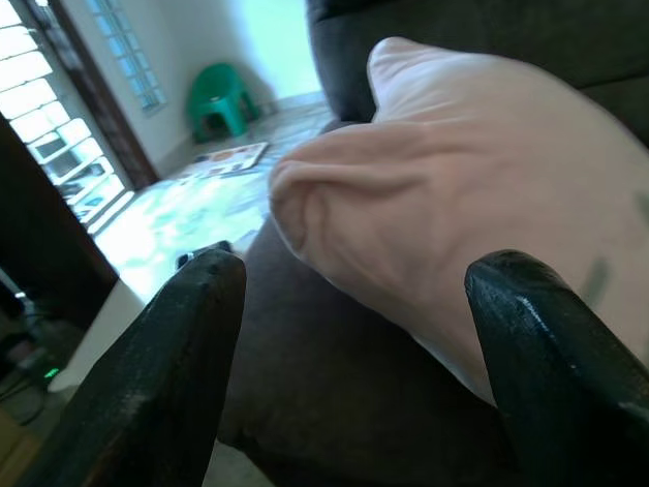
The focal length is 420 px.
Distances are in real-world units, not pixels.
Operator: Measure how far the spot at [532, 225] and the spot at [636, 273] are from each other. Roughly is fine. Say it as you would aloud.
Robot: seventy-two millimetres
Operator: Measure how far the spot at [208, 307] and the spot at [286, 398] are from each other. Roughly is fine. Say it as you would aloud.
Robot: two hundred seventy-one millimetres
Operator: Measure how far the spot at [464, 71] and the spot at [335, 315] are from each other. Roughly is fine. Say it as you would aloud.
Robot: two hundred thirty-two millimetres
